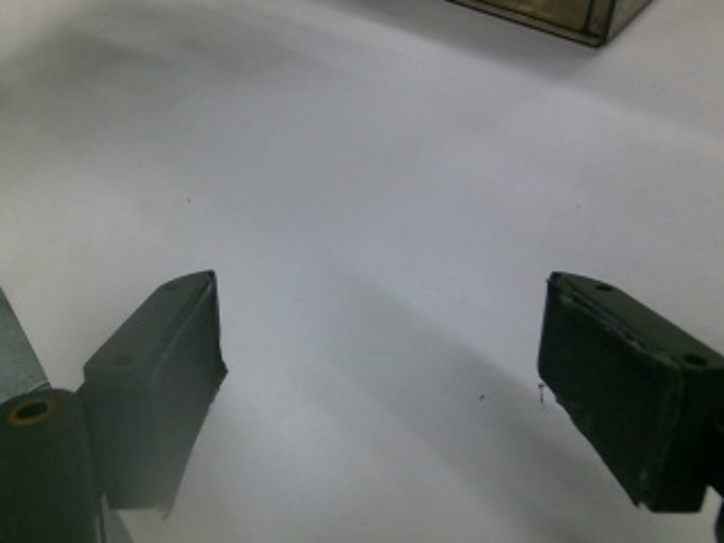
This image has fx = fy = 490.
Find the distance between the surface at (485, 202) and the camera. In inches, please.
6.4 in
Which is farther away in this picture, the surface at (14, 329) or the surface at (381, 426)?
the surface at (14, 329)
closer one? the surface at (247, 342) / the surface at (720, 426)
the surface at (720, 426)
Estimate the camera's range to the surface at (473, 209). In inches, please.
6.4 in
